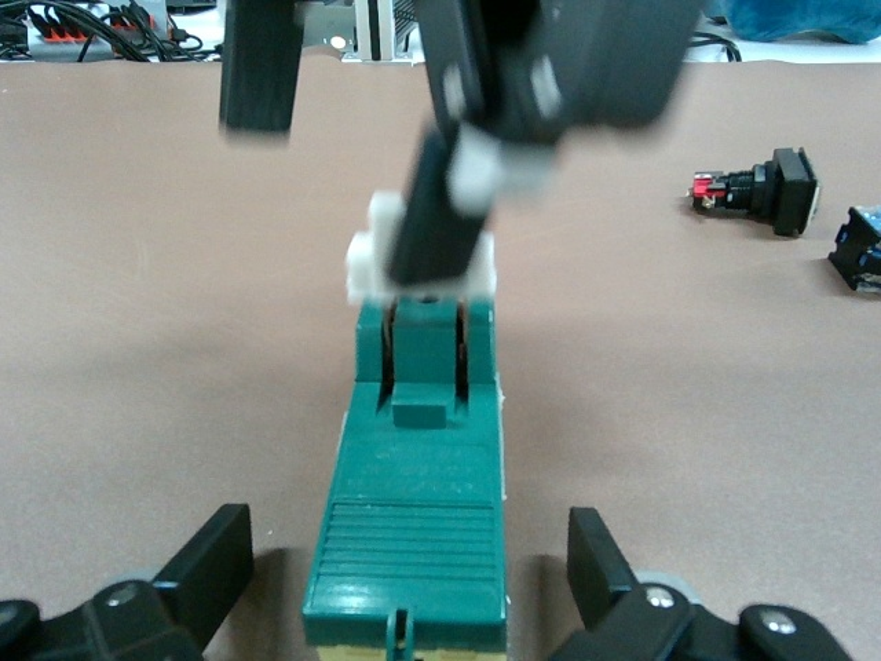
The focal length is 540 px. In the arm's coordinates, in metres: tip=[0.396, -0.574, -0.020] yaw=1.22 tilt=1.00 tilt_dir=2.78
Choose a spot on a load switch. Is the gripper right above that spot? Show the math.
Load switch: at (413, 482)
Going straight down, the gripper lands at: (411, 538)
Error right in the image ≈ 0.003 m
Error up in the image ≈ -0.011 m (as if seen from straight overhead; perspective puts the point's pixel above the landing spot)
Image right, in the arm's axes = (cos(yaw), sin(yaw)) = (cos(1.22), sin(1.22)) = (0.344, 0.939)
Image up, in the arm's axes = (-sin(yaw), cos(yaw)) = (-0.939, 0.344)
Move = error right * image right + error up * image up = 0.003 * (0.344, 0.939) + (-0.011) * (-0.939, 0.344) = (0.011, -0.001) m
New position = tip + move = (0.396, -0.574) + (0.011, -0.001) = (0.407, -0.575) m
Length of the move = sqrt(0.011^2 + (-0.001)^2) = 0.011 m
Lined up (within 0.02 m)? 0.011 < 0.02, so yes
